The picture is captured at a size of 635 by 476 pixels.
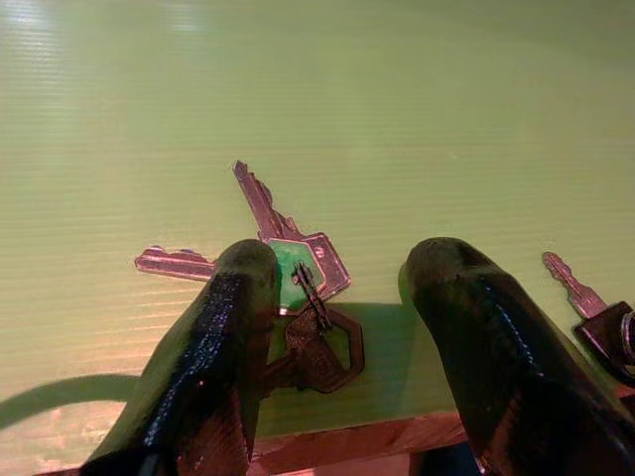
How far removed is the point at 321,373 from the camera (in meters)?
0.10

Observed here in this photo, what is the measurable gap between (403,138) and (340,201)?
0.04 m

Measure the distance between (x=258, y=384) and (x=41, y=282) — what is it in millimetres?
74

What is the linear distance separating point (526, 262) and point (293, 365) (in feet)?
0.27

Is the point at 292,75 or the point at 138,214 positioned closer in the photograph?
the point at 138,214

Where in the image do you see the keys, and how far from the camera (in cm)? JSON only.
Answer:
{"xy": [288, 267], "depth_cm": 11.9}

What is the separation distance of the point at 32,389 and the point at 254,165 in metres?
0.09

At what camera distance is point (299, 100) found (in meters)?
0.16

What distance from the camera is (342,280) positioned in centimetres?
11.9

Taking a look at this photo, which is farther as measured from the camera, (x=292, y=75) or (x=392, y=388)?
(x=292, y=75)

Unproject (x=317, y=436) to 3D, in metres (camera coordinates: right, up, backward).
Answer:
(0.000, -0.050, -0.099)

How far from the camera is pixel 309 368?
0.339ft

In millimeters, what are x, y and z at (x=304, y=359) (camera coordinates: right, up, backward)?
(-4, -33, -104)

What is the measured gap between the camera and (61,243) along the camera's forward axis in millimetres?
116

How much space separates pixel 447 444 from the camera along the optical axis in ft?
0.35

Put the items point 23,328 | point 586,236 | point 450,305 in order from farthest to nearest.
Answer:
point 586,236 → point 23,328 → point 450,305

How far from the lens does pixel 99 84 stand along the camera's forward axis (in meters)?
0.15

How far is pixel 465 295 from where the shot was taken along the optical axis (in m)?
0.07
